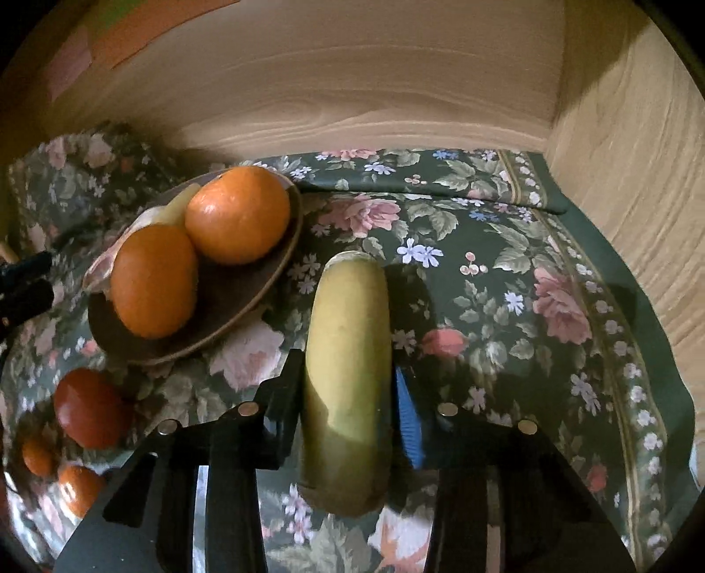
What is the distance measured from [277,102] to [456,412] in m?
0.30

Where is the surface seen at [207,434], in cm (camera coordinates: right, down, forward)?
(-4.3, 4.4, 6.8)

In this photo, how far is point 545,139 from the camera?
0.662 ft

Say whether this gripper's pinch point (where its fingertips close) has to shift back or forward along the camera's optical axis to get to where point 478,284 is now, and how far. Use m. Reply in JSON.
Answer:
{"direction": "forward", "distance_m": 0.021}

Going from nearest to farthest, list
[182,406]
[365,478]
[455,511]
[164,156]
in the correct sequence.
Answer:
[455,511], [365,478], [182,406], [164,156]

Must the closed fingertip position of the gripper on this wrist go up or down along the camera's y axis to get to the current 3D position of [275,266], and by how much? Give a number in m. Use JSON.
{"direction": "up", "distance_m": 0.050}

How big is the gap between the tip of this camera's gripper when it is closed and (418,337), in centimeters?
4.0

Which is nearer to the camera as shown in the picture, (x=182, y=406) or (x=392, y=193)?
(x=182, y=406)

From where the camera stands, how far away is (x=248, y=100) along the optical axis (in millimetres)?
227

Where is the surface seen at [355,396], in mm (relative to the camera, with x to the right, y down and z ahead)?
(4, 35, 86)

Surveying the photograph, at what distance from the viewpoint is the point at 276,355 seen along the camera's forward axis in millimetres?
135

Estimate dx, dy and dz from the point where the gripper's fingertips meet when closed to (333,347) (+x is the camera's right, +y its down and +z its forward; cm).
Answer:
(-0.5, -1.6, -3.2)

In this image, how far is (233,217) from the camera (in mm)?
129

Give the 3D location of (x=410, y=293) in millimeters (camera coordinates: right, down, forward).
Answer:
(37, 1, 152)

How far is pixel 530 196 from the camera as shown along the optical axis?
18.8cm

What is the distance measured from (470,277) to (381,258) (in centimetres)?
5.7

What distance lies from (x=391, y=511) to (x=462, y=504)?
0.181 feet

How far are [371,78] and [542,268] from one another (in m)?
0.23

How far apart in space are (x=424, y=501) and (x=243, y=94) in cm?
35.5

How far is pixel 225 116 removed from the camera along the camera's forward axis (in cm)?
24.1

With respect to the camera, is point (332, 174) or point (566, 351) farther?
point (332, 174)

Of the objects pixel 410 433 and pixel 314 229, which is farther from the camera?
pixel 314 229

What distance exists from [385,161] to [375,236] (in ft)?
0.34

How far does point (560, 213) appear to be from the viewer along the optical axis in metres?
0.19

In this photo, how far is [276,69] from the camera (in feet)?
0.65

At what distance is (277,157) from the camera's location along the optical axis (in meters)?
0.27

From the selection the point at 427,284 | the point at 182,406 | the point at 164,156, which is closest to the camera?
the point at 182,406
